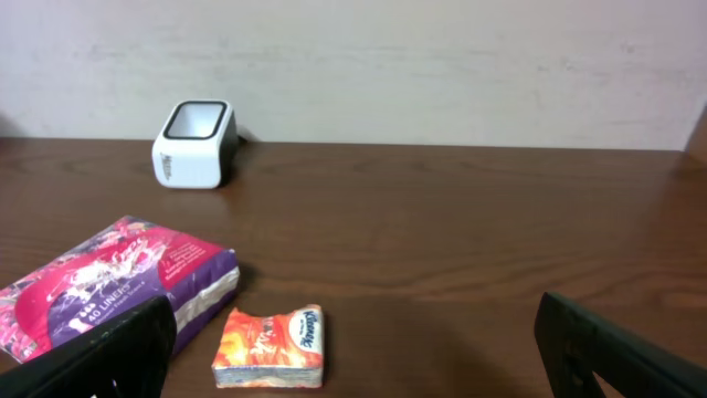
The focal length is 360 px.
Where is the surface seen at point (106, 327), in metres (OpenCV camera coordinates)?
(-0.051, 0.027, 0.075)

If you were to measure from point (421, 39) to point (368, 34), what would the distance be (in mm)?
77

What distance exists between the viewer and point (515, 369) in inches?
10.03

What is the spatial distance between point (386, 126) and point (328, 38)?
161mm

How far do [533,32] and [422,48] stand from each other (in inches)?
6.15

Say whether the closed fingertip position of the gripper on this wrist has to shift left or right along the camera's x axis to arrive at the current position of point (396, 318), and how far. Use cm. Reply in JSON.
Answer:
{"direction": "right", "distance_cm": 3.8}

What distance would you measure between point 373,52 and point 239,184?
27.3 centimetres

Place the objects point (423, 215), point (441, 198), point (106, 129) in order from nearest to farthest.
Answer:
point (423, 215), point (441, 198), point (106, 129)

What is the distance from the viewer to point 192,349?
0.267 metres

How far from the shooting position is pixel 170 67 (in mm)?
551

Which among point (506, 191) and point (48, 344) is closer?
point (48, 344)

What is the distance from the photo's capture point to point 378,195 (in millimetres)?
460

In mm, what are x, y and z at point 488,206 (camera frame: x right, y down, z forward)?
(170, 11, 440)

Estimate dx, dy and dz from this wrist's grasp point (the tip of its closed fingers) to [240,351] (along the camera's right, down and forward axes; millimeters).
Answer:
(-71, 65, 137)

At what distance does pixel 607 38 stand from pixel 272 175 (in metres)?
0.514

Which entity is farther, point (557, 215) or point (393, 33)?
point (393, 33)

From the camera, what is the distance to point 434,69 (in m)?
0.537

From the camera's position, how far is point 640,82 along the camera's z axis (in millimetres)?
535

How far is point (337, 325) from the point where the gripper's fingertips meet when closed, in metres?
0.205

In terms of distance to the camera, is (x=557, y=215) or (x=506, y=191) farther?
(x=506, y=191)

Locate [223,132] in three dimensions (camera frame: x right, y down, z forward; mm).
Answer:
(-164, -85, 463)

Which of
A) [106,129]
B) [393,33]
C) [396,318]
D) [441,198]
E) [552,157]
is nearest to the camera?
[396,318]

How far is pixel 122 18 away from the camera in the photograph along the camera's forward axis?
0.516 metres

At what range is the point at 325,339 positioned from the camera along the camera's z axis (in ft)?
0.904

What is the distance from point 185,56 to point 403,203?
39.9 centimetres

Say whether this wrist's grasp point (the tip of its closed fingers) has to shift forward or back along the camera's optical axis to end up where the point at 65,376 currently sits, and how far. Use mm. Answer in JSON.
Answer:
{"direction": "back", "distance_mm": 34}

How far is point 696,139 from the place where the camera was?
566 mm
